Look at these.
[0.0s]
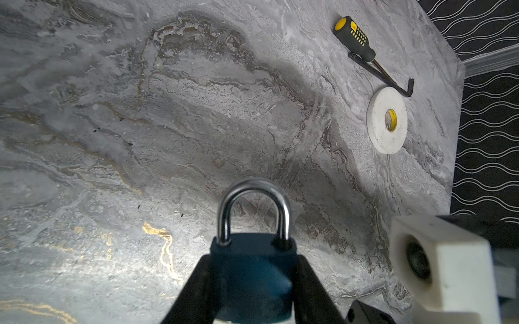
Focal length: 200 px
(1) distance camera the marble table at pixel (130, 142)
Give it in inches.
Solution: 7.4
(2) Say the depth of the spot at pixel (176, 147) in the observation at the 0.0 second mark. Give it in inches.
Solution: 8.2
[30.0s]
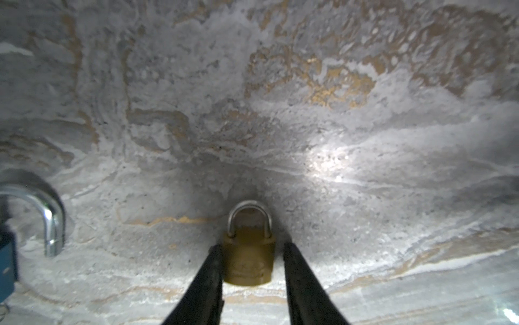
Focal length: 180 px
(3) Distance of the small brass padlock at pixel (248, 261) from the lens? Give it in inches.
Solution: 3.3
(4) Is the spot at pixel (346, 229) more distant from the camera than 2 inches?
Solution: Yes.
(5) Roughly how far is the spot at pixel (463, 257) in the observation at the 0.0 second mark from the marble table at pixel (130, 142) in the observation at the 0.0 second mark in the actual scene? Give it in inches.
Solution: 9.3
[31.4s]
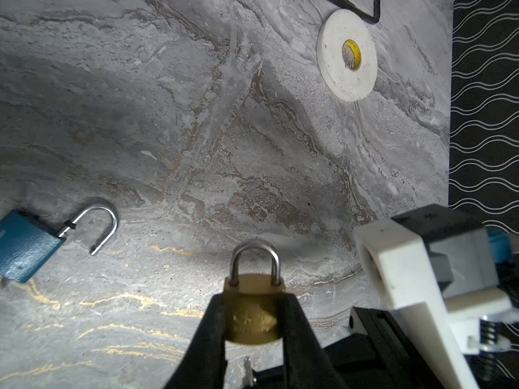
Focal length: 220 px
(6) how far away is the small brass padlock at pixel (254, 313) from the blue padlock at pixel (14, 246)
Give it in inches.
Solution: 7.1
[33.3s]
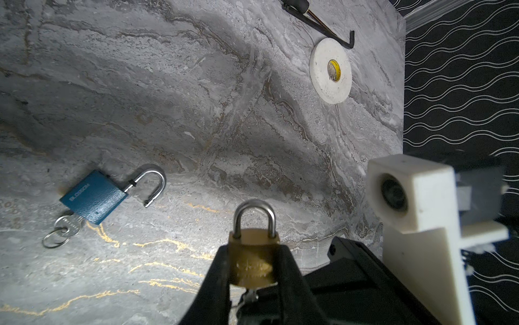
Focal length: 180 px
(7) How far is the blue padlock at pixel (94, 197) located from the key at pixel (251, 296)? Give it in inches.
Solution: 7.1
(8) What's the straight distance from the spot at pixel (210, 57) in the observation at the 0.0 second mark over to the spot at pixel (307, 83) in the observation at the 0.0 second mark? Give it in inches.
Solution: 5.8
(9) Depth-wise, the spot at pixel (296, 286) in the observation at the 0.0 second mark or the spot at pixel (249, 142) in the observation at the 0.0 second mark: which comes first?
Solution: spot at pixel (296, 286) in the observation at the 0.0 second mark
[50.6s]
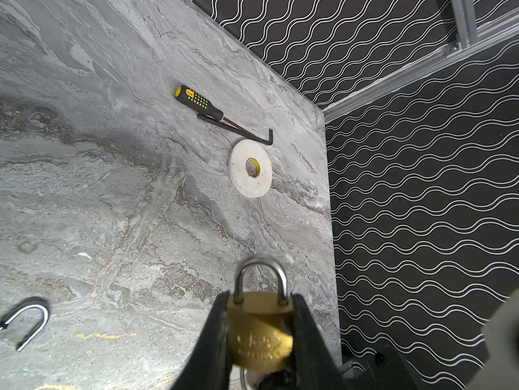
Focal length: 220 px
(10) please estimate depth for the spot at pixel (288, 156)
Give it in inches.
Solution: 22.6
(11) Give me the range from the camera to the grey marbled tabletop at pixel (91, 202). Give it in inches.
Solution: 11.0
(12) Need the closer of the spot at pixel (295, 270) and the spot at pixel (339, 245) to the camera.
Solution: spot at pixel (295, 270)
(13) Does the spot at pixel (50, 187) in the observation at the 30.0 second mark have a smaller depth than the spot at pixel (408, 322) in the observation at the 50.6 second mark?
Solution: Yes.
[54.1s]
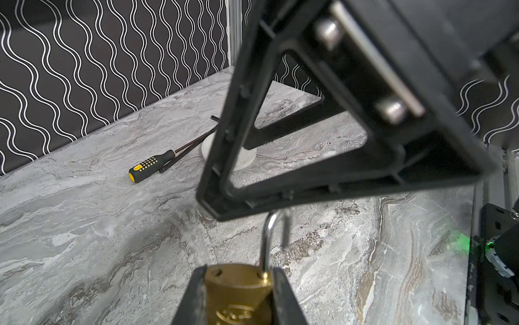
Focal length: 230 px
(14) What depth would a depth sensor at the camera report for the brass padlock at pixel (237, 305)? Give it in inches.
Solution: 3.1
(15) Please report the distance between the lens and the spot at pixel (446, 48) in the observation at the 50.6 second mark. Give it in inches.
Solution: 21.3
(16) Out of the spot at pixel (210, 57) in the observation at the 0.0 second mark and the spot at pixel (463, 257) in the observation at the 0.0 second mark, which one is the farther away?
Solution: spot at pixel (210, 57) in the observation at the 0.0 second mark
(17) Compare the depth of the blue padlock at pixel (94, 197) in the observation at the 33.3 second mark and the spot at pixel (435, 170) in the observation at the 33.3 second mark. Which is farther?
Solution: blue padlock at pixel (94, 197) in the observation at the 33.3 second mark
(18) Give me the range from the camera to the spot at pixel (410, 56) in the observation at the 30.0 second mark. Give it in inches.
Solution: 2.7
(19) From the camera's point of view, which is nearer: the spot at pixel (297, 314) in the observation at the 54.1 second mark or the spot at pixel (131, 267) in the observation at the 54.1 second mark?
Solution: spot at pixel (297, 314) in the observation at the 54.1 second mark
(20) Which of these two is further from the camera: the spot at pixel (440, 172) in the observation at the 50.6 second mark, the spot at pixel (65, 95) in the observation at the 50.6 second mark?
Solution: spot at pixel (440, 172) in the observation at the 50.6 second mark
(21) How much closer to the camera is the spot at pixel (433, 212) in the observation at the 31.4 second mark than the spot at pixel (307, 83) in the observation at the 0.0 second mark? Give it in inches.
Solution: 7.2
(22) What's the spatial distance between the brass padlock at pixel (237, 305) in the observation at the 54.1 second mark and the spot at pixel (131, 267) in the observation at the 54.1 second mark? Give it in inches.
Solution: 11.8
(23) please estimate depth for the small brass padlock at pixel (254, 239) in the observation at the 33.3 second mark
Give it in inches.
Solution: 3.4
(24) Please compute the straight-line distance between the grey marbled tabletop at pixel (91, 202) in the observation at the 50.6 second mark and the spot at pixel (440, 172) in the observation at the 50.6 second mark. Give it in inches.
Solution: 27.8
